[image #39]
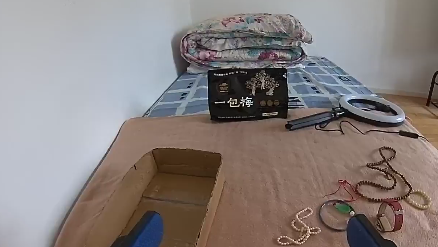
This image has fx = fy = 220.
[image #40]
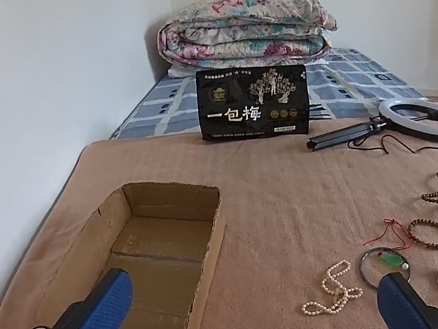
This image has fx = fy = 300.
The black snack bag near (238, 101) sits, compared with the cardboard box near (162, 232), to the right in the photo.
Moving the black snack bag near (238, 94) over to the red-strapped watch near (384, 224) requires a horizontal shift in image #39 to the right.
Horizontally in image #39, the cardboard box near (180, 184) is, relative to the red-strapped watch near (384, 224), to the left.
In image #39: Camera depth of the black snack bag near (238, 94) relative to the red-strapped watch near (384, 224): farther.
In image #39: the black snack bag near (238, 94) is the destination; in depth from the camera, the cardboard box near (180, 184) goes farther
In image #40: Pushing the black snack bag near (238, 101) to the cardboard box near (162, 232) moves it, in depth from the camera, closer
